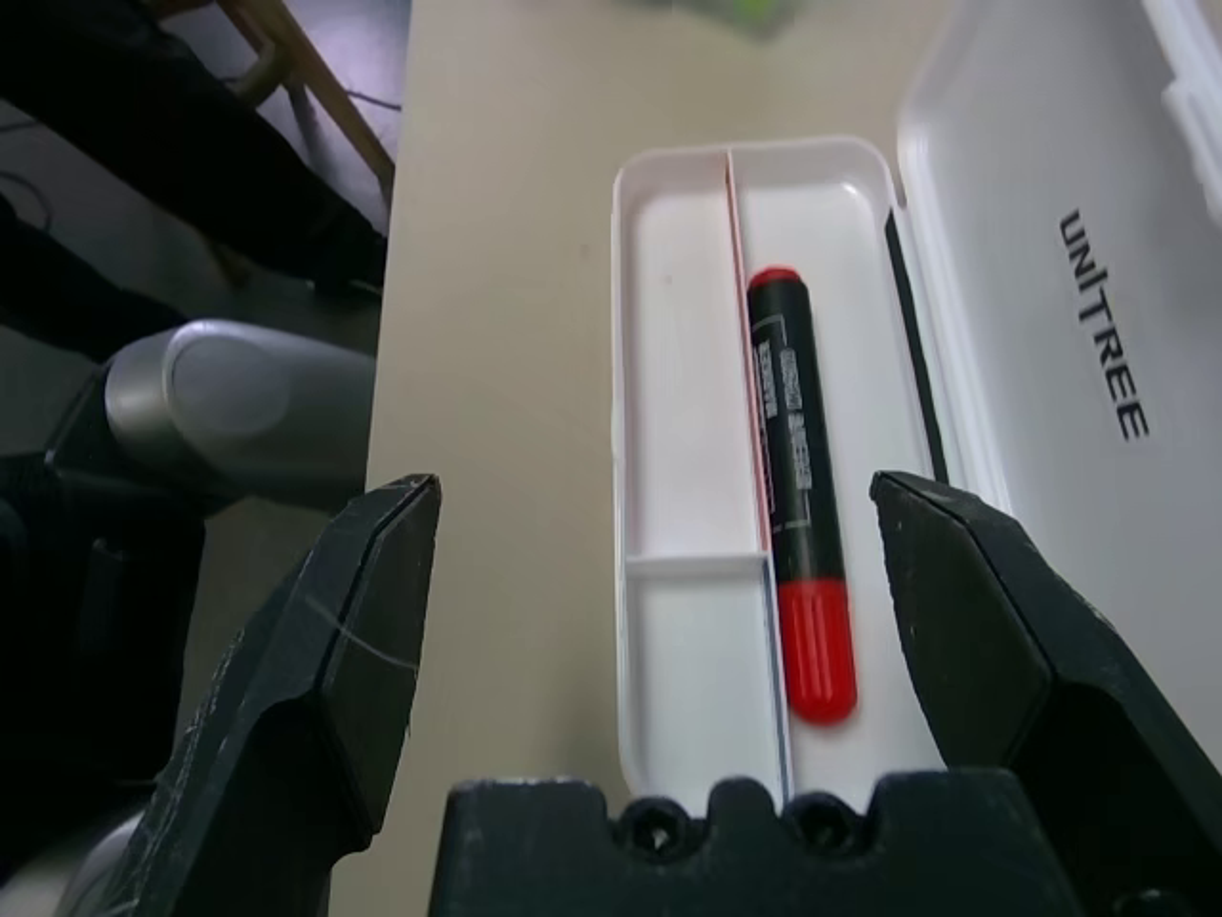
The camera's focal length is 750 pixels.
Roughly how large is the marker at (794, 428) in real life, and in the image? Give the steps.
Physical size ≈ 12.5 cm
Edges: (778, 267), (824, 723)
Apparent size = √((824 - 778)² + (723 - 267)²) = 458 px
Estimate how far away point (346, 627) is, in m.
0.08
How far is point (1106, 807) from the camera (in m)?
0.07
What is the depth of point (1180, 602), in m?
0.13
